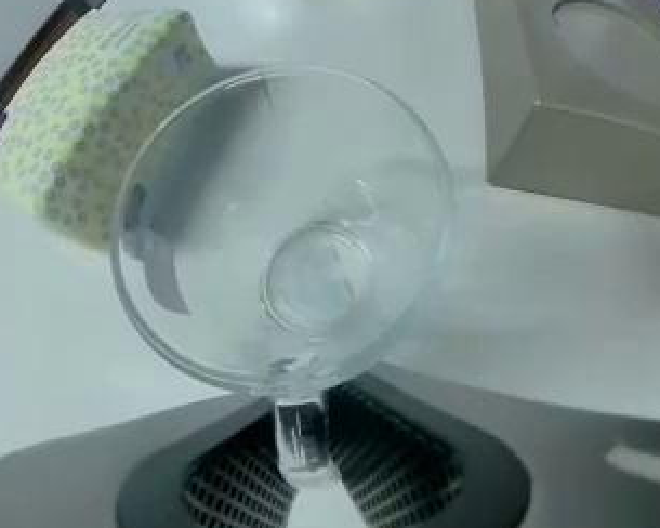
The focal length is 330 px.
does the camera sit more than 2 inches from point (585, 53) yes
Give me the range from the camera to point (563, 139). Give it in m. 0.118
